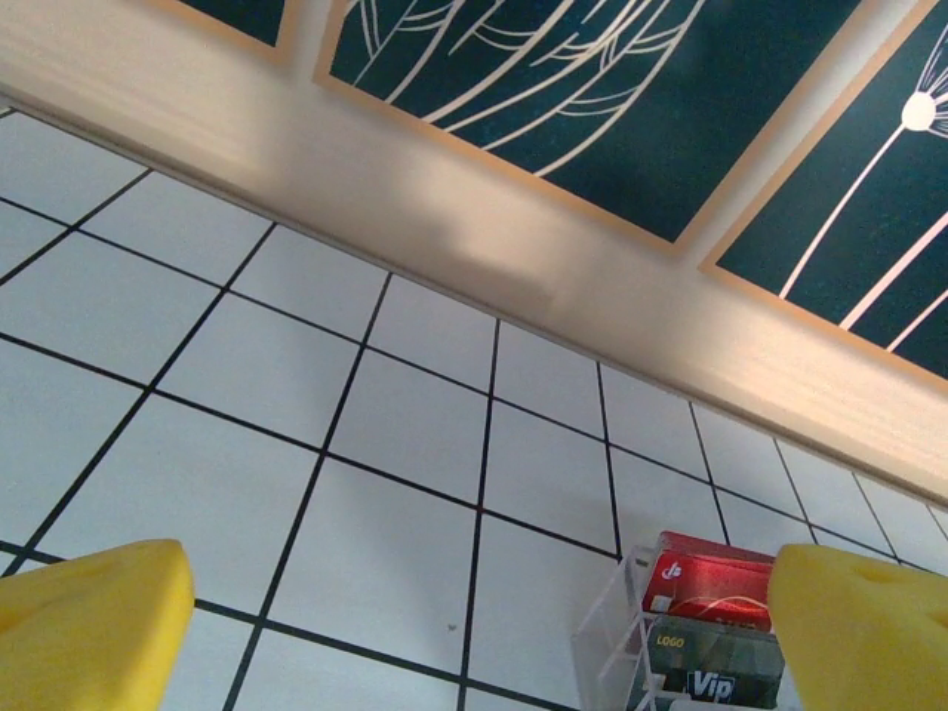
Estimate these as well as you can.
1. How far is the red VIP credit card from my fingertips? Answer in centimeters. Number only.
25.0
